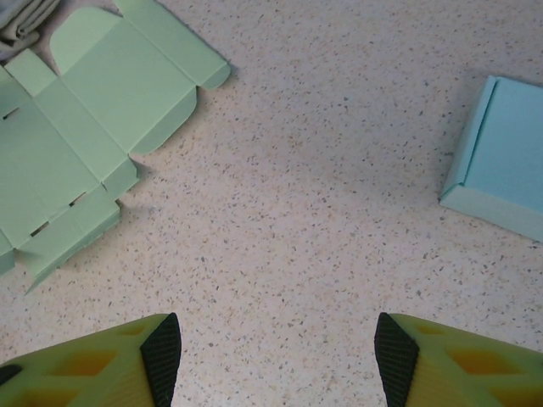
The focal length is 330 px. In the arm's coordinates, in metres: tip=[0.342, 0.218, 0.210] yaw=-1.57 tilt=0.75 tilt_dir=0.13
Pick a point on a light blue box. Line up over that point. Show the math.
Light blue box: at (505, 165)
Where the gripper would land: (304, 312)
Gap right in the picture ≈ 0.157 m
Gap up in the picture ≈ 0.107 m
Picture right, in the arm's axes = (cos(yaw), sin(yaw)) = (cos(-1.57), sin(-1.57)) = (0.001, -1.000)
Picture up, in the arm's axes = (-sin(yaw), cos(yaw)) = (1.000, 0.001)
Move = gap right × picture right + gap up × picture up = 0.157 × (0.001, -1.000) + 0.107 × (1.000, 0.001) = (0.107, -0.157) m
New position = tip + move = (0.342, 0.218) + (0.107, -0.157) = (0.449, 0.061) m
Distance to move = √(0.107² + (-0.157)²) = 0.190 m
Lined up already (within 0.02 m)? 0.190 ≥ 0.02, so no
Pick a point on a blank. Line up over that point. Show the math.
Blank: at (85, 143)
Where the gripper would land: (304, 312)
Gap right in the picture ≈ -0.229 m
Gap up in the picture ≈ 0.173 m
Picture right, in the arm's axes = (cos(yaw), sin(yaw)) = (cos(-1.57), sin(-1.57)) = (0.001, -1.000)
Picture up, in the arm's axes = (-sin(yaw), cos(yaw)) = (1.000, 0.001)
Move = gap right × picture right + gap up × picture up = -0.229 × (0.001, -1.000) + 0.173 × (1.000, 0.001) = (0.173, 0.229) m
New position = tip + move = (0.342, 0.218) + (0.173, 0.229) = (0.515, 0.447) m
Distance to move = √(0.173² + 0.229²) = 0.287 m
Lined up already (within 0.02 m)? 0.287 ≥ 0.02, so no
